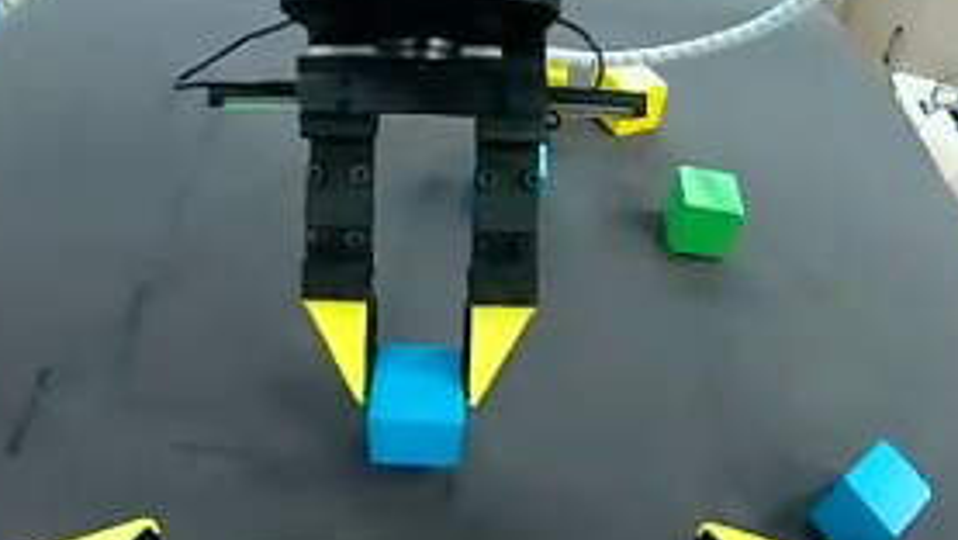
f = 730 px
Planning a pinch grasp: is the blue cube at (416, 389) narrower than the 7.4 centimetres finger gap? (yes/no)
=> yes
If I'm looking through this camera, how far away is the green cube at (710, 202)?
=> about 31.4 centimetres
